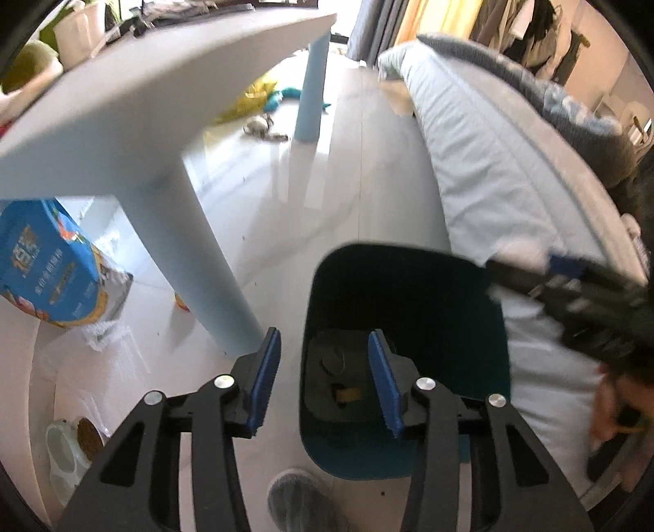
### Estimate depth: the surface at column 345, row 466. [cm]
16.3 cm

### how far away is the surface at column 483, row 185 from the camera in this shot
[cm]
31.2 cm

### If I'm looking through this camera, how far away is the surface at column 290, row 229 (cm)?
57.8 cm

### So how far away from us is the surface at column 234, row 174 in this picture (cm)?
63.4 cm

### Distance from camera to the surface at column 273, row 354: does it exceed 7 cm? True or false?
true

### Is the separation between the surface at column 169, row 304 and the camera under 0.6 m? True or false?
true

